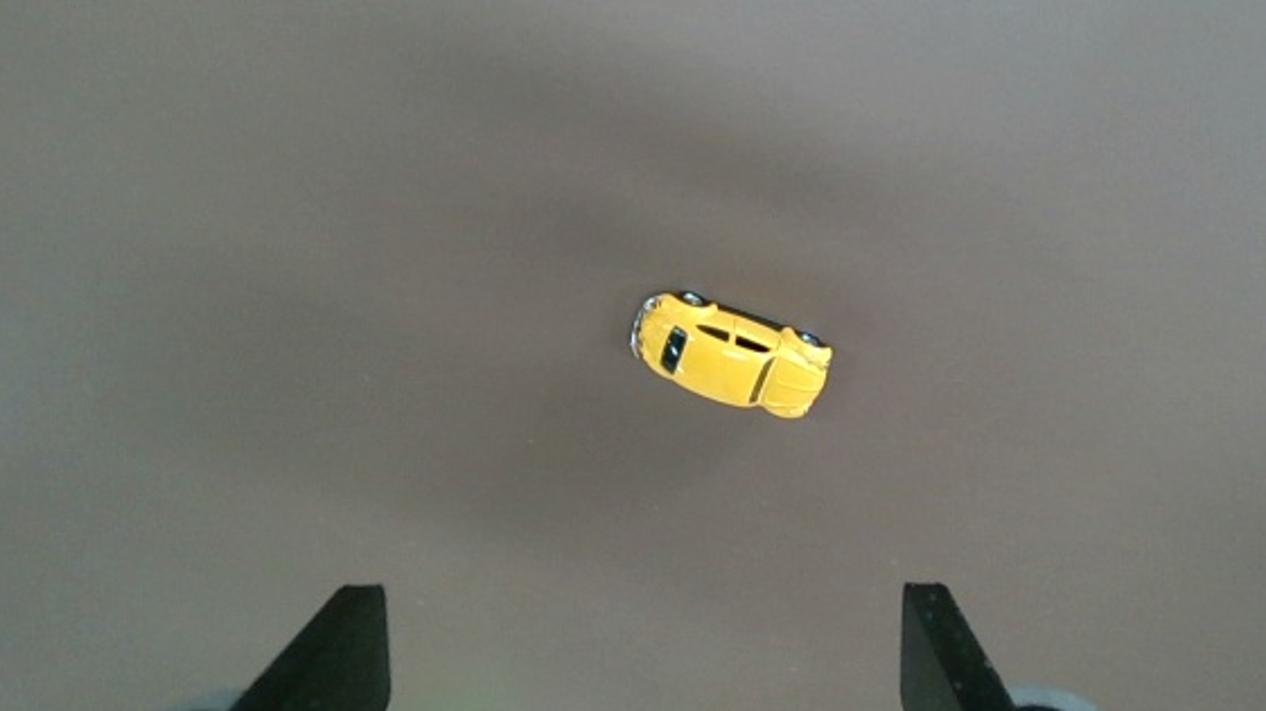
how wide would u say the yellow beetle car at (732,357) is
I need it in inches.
1.9
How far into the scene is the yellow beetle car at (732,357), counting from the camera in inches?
18.1
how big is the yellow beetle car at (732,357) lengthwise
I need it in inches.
4.3
